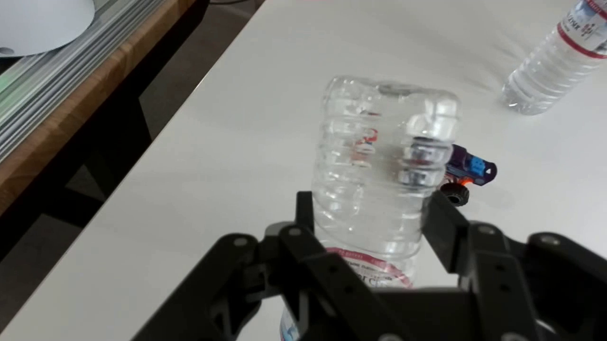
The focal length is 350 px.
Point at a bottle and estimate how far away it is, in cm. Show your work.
Location: (570, 53)
Edge pixels: (544, 41), (584, 78)
Span in the image = √((584 - 544)² + (78 - 41)²) = 54 px
Actual span ≈ 6.1 cm
Depth = focal length × actual span / span in the image = 350 × 6.1 / 54 = 39.5 cm
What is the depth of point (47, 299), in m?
0.25
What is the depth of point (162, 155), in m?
0.32
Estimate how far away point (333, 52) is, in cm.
44.4
